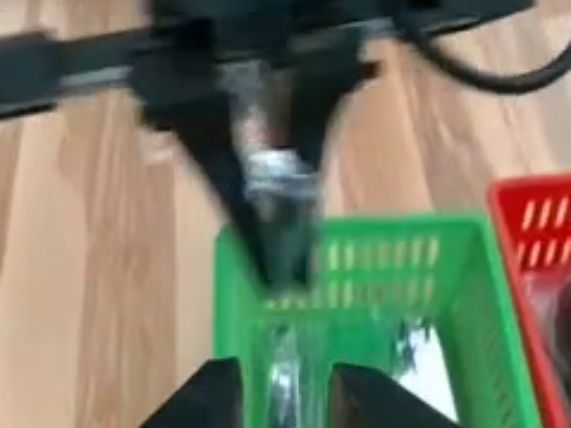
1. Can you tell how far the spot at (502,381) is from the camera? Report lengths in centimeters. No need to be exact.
29 cm
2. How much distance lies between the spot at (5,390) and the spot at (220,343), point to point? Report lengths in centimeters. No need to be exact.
12 cm
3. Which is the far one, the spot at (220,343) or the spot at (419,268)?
The spot at (419,268)
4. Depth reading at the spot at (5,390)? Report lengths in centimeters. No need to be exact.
35 cm
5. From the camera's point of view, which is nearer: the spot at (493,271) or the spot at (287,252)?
The spot at (287,252)
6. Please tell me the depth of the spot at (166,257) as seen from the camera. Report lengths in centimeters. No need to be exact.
39 cm
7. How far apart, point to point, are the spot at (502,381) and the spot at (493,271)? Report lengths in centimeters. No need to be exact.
4 cm
